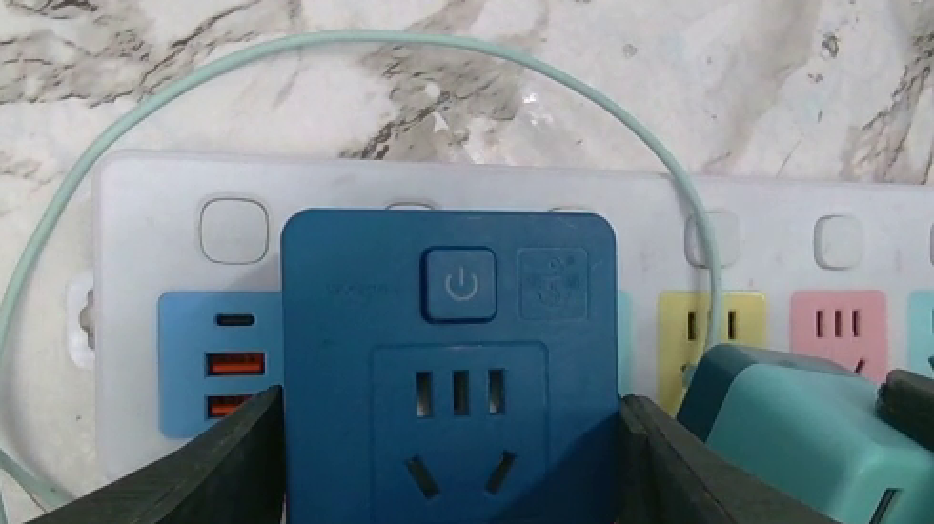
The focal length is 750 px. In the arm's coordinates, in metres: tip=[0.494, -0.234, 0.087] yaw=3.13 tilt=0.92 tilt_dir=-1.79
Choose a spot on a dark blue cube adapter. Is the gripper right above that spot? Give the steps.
Dark blue cube adapter: pixel (452, 403)
Spot straight below the gripper: (456, 412)
Gap right in the picture ≈ -0.005 m
Gap up in the picture ≈ 0.004 m
Picture right, in the arm's axes = (cos(yaw), sin(yaw)) = (cos(3.13), sin(3.13)) = (-1.000, 0.012)
Picture up, in the arm's axes = (-sin(yaw), cos(yaw)) = (-0.012, -1.000)
Move = gap right × picture right + gap up × picture up = -0.005 × (-1.000, 0.012) + 0.004 × (-0.012, -1.000) = (0.005, -0.004) m
Target = tip + move = (0.494, -0.234) + (0.005, -0.004) = (0.499, -0.238) m
Length of the move = √(0.005² + (-0.004)²) = 0.006 m
Lined up (within 0.02 m)? 0.006 < 0.02, so yes
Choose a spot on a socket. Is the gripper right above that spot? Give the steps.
Socket: pixel (837, 326)
Spot straight below the gripper: (456, 412)
Gap right in the picture ≈ 0.123 m
Gap up in the picture ≈ 0.017 m
Picture right, in the arm's axes = (cos(yaw), sin(yaw)) = (cos(3.13), sin(3.13)) = (-1.000, 0.012)
Picture up, in the arm's axes = (-sin(yaw), cos(yaw)) = (-0.012, -1.000)
Move = gap right × picture right + gap up × picture up = 0.123 × (-1.000, 0.012) + 0.017 × (-0.012, -1.000) = (-0.123, -0.016) m
Target = tip + move = (0.494, -0.234) + (-0.123, -0.016) = (0.371, -0.250) m
Length of the move = √((-0.123)² + (-0.016)²) = 0.124 m
Lined up (within 0.02 m)? 0.124 ≥ 0.02, so no
